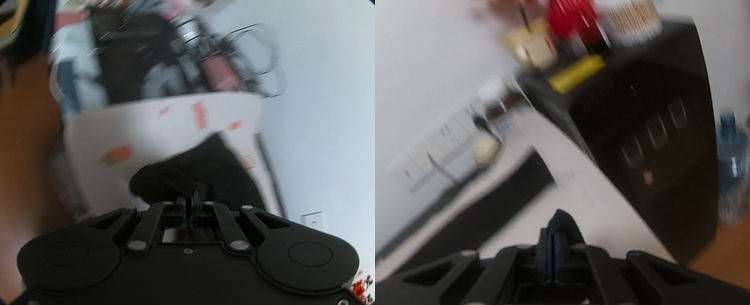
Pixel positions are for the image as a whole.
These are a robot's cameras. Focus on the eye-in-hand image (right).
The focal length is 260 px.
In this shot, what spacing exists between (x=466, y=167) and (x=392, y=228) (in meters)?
0.33

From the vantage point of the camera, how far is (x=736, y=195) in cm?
71.5

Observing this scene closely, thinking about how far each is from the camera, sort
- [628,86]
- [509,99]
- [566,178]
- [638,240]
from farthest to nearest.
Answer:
[509,99] → [566,178] → [628,86] → [638,240]

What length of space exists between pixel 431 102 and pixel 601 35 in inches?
16.87

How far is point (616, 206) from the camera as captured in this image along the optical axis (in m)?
0.36

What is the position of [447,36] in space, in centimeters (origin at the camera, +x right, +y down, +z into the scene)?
(-26.2, -27.8, 51.5)

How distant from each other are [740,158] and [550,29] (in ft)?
2.29

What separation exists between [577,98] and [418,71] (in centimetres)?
41.7

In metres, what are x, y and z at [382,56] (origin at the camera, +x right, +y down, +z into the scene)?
(-0.418, -0.240, 0.467)

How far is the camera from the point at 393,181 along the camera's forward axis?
1.950 feet

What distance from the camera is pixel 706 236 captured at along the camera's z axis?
32.00 inches

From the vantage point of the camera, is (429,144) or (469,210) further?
(429,144)

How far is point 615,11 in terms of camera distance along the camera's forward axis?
1.191ft

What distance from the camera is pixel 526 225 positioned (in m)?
0.42

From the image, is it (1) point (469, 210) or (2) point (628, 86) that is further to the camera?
(1) point (469, 210)

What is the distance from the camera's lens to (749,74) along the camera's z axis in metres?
1.00

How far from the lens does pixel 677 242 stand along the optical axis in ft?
2.35
